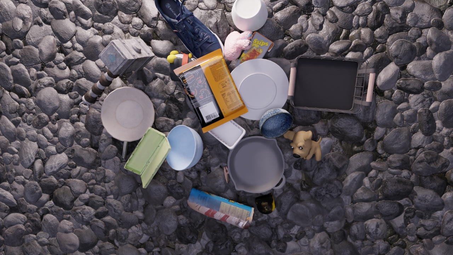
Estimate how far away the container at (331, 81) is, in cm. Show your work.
Edge pixels: (289, 80), (373, 87)
Actual size ≈ 26.2 cm
Apparent size = √((373 − 289)² + (87 − 80)²) = 84 px
Focal length ≈ 320 px
Depth = focal length × actual size / apparent size = 320 × 26.2 / 84 = 99.8 cm
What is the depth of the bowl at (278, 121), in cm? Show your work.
Edge pixels: (259, 122), (292, 122)
Actual size ≈ 11.0 cm
Apparent size = 292 − 259 = 33 px
Depth = focal length × actual size / apparent size = 320 × 11.0 / 33 = 106.7 cm
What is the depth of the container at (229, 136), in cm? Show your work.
Edge pixels: (210, 130), (233, 148)
Actual size ≈ 9.8 cm
Apparent size = √((233 − 210)² + (148 − 130)²) = 29 px
Depth = focal length × actual size / apparent size = 320 × 9.8 / 29 = 108.1 cm
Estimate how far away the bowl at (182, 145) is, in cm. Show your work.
Edge pixels: (182, 124), (182, 170)
Actual size ≈ 15.4 cm
Apparent size = 170 − 124 = 46 px
Depth = focal length × actual size / apparent size = 320 × 15.4 / 46 = 107.1 cm
